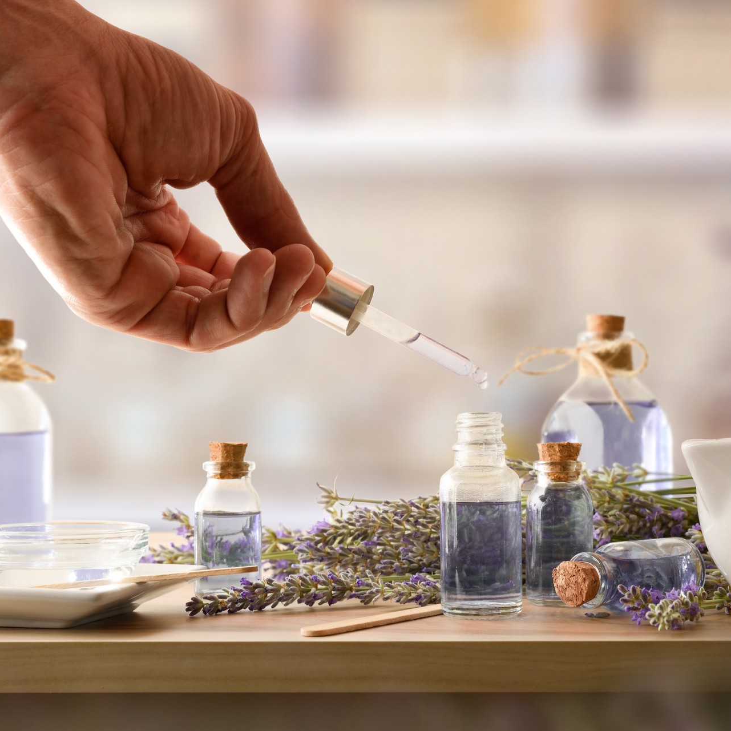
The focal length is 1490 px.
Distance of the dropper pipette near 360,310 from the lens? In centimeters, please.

It's about 48.0 cm away.

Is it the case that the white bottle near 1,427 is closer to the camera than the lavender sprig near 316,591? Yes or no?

No

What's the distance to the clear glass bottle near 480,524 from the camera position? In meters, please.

The clear glass bottle near 480,524 sits about 0.444 m away.

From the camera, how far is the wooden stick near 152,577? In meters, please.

The depth is 0.427 m.

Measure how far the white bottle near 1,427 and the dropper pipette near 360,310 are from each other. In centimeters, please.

About 17.5 cm.

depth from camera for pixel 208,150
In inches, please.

Around 19.5 in.

